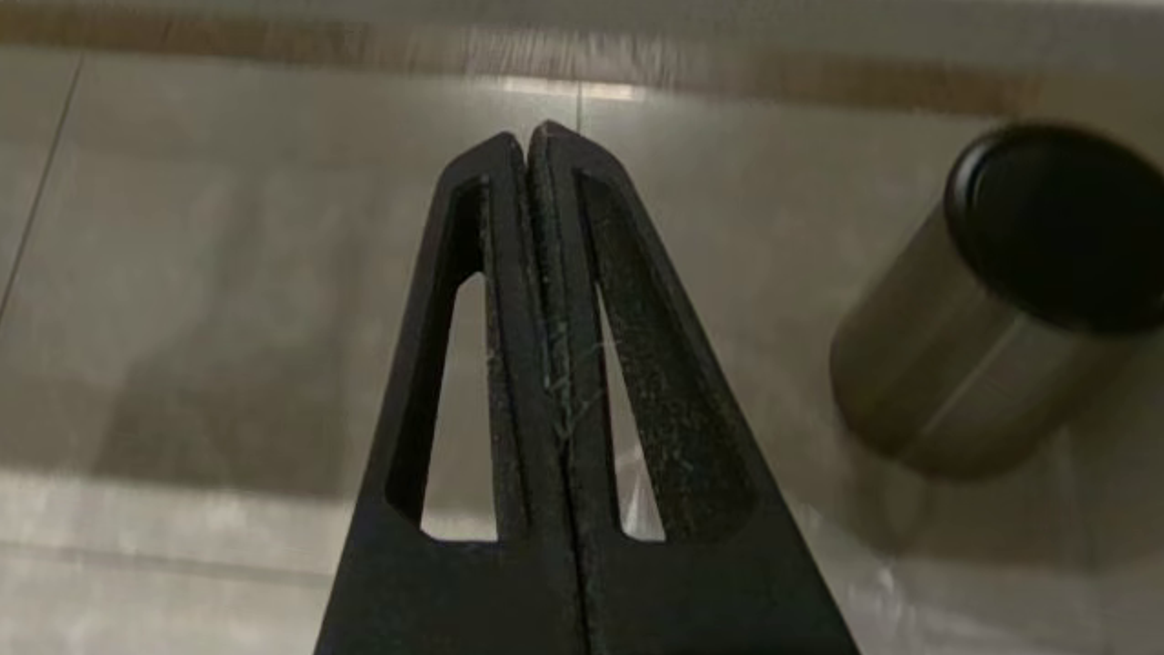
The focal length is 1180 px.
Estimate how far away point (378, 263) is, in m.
1.30
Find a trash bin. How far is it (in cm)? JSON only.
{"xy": [1051, 263], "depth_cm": 93.2}
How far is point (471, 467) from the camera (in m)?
1.15
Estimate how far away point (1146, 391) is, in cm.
103.9
